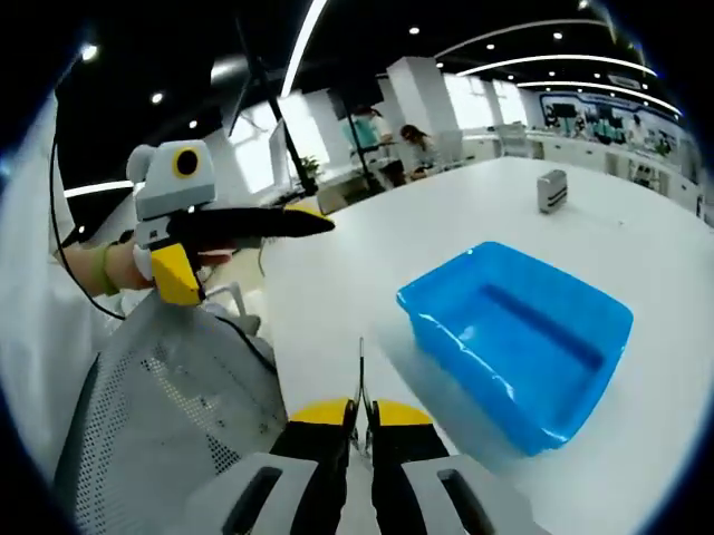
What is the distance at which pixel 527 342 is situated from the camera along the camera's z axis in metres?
0.16

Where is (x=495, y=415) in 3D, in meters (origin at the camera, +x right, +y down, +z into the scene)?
(0.089, 0.085, 0.119)

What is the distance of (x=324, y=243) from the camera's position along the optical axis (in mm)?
512

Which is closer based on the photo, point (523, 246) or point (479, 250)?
point (479, 250)

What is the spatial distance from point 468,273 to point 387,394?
13.4 centimetres

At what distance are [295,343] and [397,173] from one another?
239.1cm

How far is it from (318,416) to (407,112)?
14.536 ft

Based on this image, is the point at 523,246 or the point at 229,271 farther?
the point at 229,271

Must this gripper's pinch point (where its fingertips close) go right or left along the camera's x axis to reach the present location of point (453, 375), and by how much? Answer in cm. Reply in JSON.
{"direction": "right", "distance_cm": 6.8}

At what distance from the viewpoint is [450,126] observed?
123.03 inches

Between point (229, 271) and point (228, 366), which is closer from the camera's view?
point (228, 366)

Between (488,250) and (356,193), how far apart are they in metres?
2.66

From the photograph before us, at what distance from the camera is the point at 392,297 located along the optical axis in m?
0.28

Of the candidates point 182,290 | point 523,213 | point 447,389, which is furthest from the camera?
point 523,213

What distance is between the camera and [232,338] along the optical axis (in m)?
0.23

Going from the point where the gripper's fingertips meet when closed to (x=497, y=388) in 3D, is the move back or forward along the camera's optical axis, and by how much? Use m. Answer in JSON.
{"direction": "back", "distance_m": 0.020}

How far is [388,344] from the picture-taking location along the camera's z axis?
21.9 centimetres

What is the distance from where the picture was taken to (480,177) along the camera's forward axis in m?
0.61

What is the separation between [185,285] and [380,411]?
10.2cm

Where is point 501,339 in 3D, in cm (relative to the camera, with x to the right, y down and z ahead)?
(12.2, 4.6, 17.3)

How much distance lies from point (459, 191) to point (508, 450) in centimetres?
59.6

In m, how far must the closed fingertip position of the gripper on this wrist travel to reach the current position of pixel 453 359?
0.07

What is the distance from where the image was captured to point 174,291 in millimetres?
88

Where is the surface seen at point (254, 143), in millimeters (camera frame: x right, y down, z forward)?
(-1823, -2493, 3250)

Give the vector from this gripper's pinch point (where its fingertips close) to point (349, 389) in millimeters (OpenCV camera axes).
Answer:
(-13, 28, 65)

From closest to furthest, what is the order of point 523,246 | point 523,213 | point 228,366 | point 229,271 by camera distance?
point 228,366 → point 523,246 → point 523,213 → point 229,271

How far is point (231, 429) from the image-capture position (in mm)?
150
